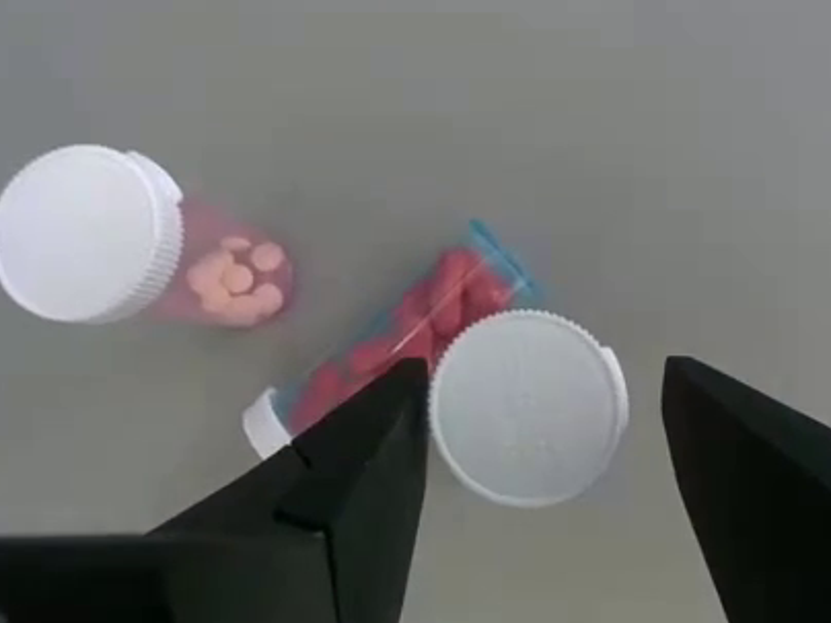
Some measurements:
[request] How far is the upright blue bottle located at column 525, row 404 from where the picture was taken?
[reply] 8.7 cm
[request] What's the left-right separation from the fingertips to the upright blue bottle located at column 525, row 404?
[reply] left by 0.7 cm
